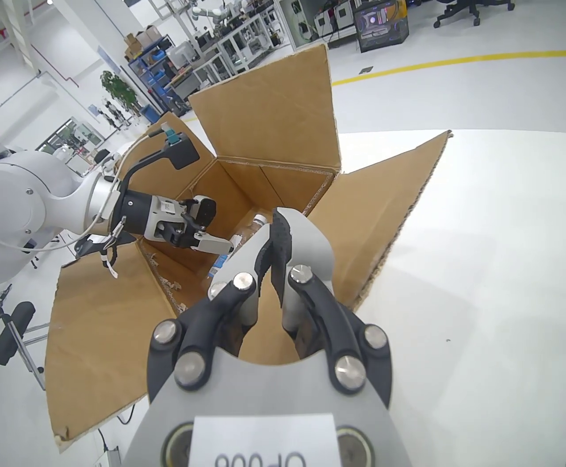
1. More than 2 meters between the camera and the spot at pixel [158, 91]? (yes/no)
yes
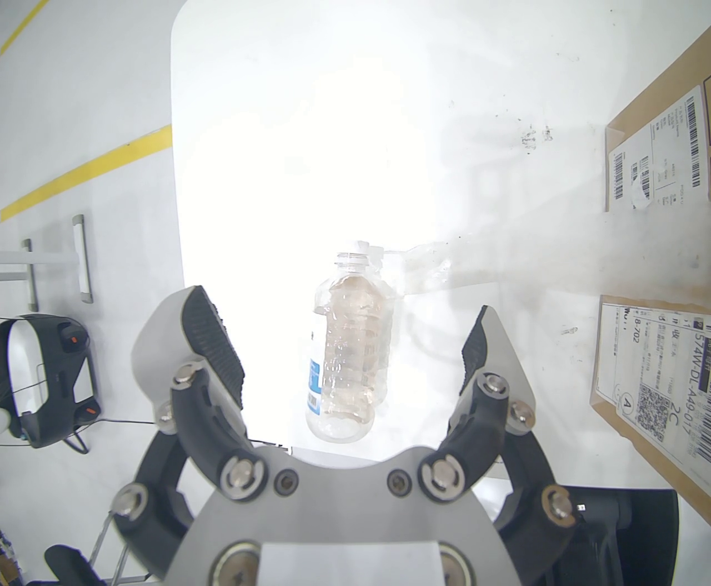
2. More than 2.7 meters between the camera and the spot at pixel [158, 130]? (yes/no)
no
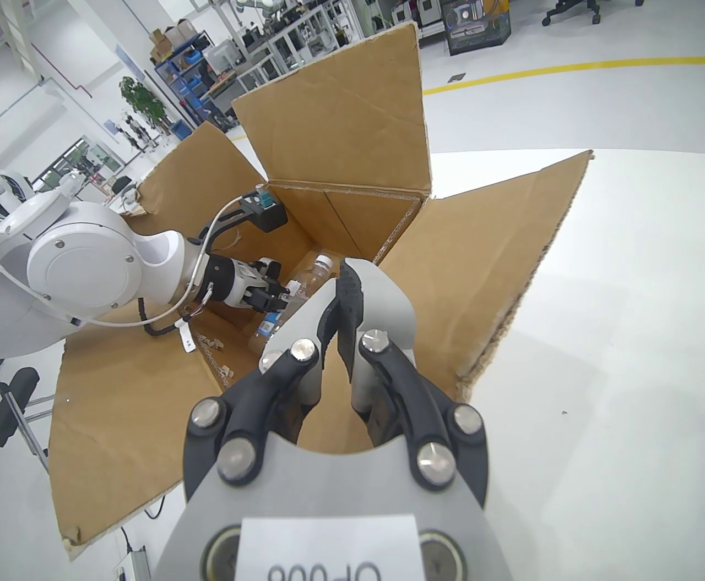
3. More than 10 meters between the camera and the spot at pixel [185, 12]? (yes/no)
no
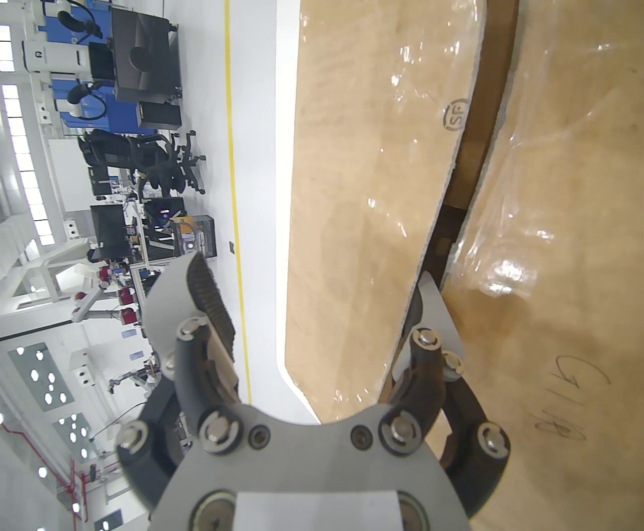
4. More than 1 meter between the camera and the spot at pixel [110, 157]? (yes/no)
yes
